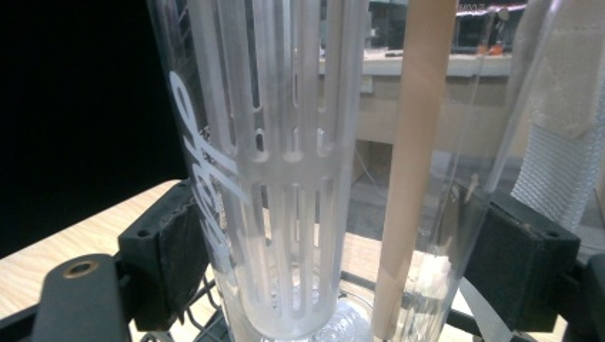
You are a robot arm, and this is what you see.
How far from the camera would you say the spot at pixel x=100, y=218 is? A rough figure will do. Approximately 47 cm.
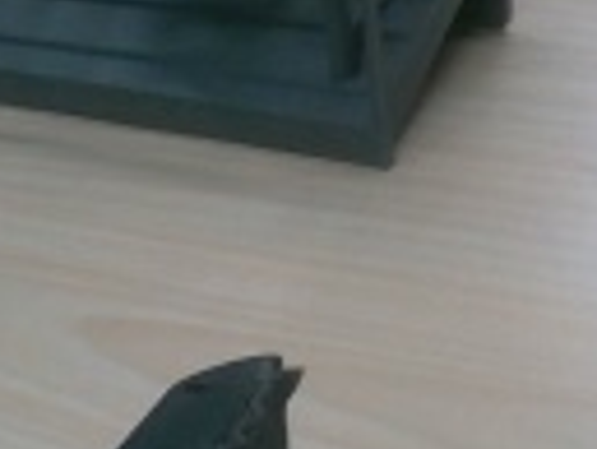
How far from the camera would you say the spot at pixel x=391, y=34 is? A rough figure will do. Approximately 30 cm.
